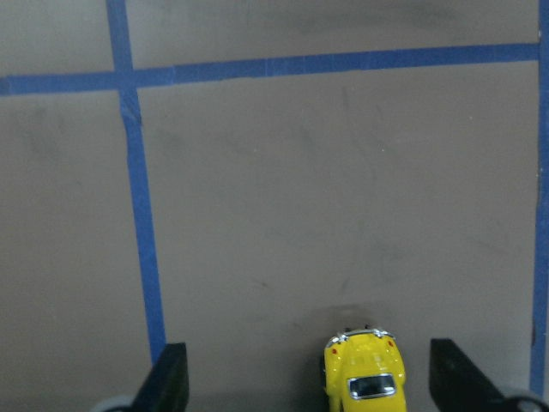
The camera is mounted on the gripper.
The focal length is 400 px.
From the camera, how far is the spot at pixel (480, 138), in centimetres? About 22.7 cm from the camera.
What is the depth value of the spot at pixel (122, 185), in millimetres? Approximately 218 mm.
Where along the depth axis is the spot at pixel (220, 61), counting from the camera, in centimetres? Close to 21.1 cm.
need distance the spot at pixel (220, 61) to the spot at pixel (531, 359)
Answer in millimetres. I get 265 mm.
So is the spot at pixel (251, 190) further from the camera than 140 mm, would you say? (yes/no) Yes
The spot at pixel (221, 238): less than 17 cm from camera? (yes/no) No
